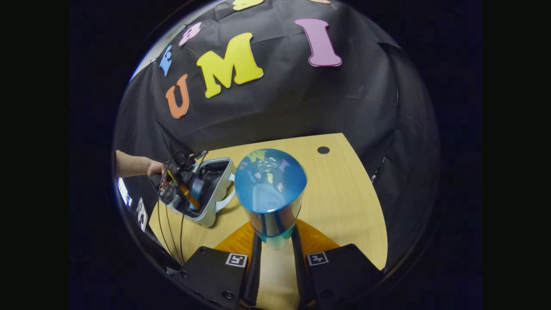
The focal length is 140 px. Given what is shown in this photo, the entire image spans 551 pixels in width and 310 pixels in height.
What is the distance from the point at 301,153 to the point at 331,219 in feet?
1.23

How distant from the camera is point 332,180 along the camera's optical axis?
47.4 centimetres

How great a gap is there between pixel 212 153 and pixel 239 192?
899 mm

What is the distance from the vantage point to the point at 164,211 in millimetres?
530

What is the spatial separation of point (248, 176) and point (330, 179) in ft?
1.53

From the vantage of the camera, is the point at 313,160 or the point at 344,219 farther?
the point at 313,160

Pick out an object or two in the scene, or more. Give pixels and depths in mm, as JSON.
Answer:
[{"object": "blue bottle", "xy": [270, 189], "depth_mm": 65}, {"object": "pale wooden table", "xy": [344, 193], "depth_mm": 417}]

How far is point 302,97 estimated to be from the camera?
60.4 centimetres

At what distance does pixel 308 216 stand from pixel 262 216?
0.37 metres

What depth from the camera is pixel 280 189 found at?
0.211 feet

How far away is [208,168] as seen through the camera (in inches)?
25.65

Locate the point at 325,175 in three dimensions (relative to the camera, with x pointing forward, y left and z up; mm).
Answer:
(502, -191, -33)

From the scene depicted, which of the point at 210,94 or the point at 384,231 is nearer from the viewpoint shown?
the point at 384,231

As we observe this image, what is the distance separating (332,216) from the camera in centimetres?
36.7

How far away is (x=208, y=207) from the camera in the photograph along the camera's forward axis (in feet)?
1.31

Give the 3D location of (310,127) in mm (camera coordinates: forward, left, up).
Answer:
(719, -194, 250)

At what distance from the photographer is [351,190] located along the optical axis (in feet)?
1.38

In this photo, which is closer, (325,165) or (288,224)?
(288,224)
